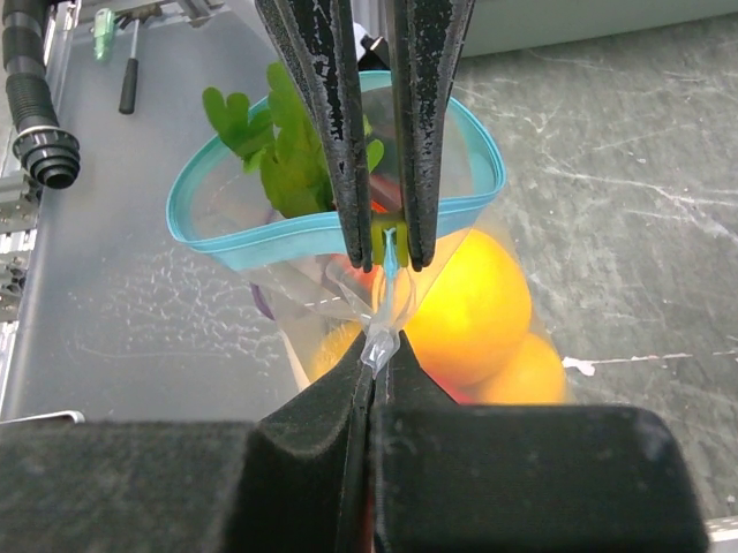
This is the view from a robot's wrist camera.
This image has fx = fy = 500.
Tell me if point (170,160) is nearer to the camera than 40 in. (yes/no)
Yes.
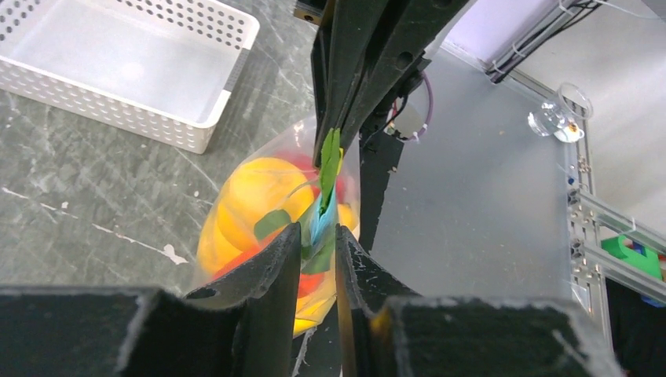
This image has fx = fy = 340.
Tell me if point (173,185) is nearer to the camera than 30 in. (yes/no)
Yes.
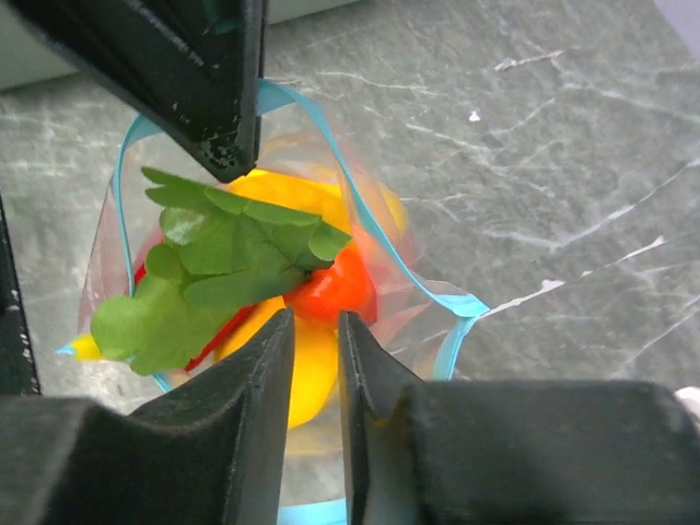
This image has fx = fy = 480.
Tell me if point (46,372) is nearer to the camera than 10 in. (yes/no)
No.
